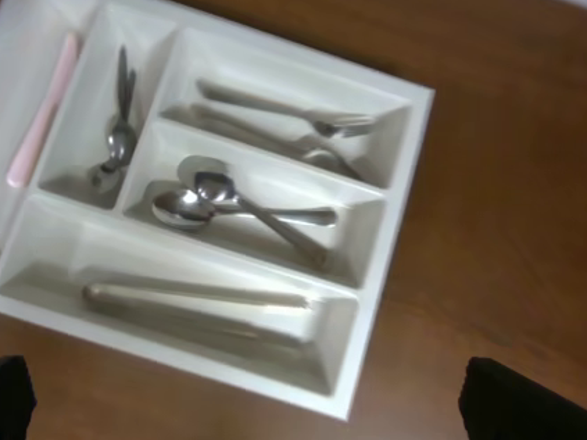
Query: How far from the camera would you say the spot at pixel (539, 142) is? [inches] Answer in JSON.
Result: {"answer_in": 21.9}
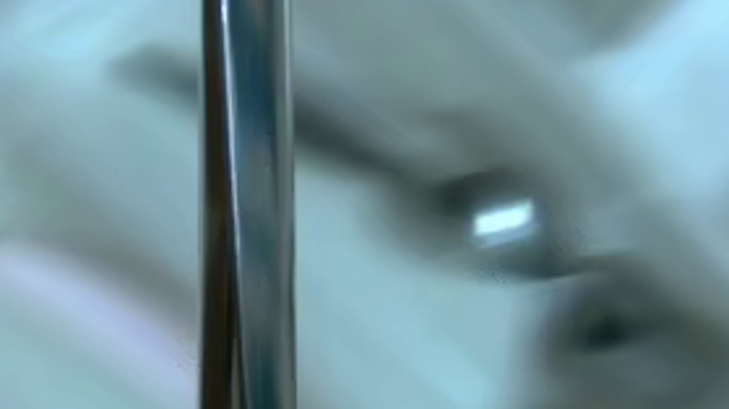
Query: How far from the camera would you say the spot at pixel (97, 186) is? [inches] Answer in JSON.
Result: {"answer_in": 8.7}
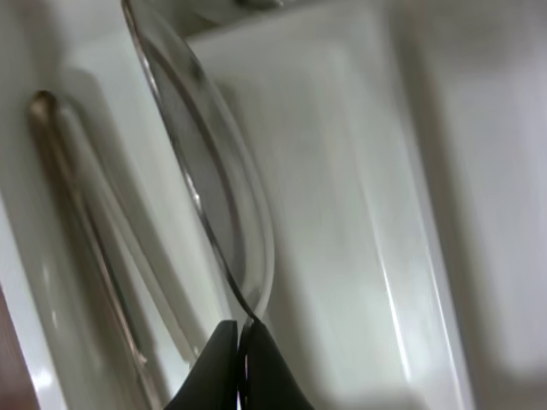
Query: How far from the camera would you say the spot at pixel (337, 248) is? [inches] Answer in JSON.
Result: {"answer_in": 8.8}
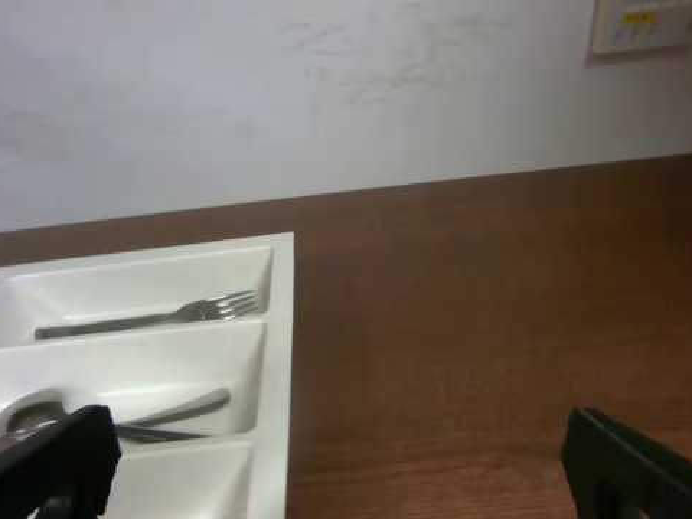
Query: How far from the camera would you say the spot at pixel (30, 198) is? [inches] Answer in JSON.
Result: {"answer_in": 23.7}
